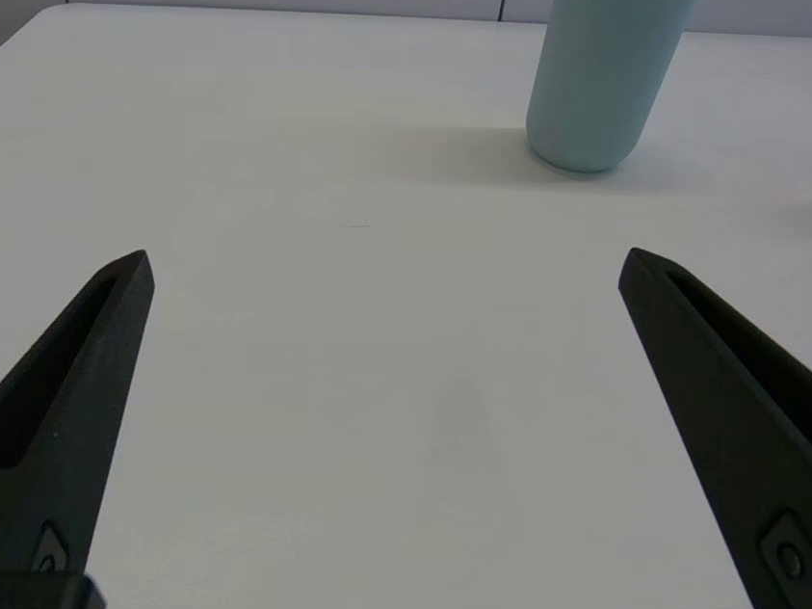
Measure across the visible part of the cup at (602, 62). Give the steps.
Actual size ≈ 6.6 cm
Edges: (543, 43), (661, 82)
Size in the image = √((661 - 543)² + (82 - 43)²) = 124 px
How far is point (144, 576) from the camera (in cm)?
18.1
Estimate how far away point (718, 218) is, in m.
0.339
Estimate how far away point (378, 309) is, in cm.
27.1
